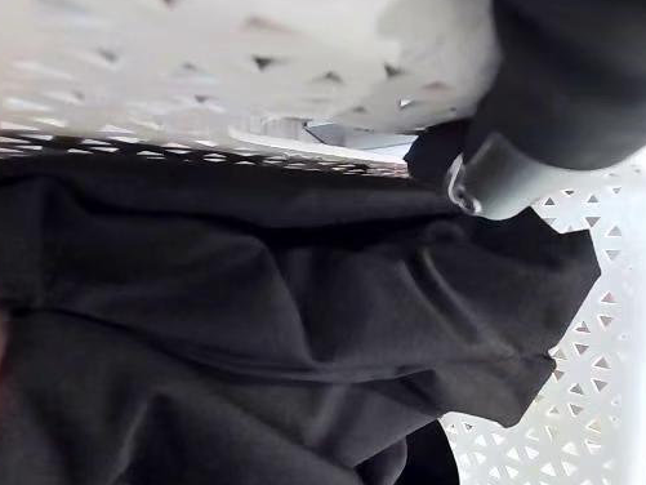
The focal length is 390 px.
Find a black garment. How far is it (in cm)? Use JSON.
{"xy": [236, 337], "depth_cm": 10.5}
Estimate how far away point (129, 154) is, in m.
0.099
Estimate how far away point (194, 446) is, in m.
0.105
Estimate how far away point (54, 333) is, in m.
0.097
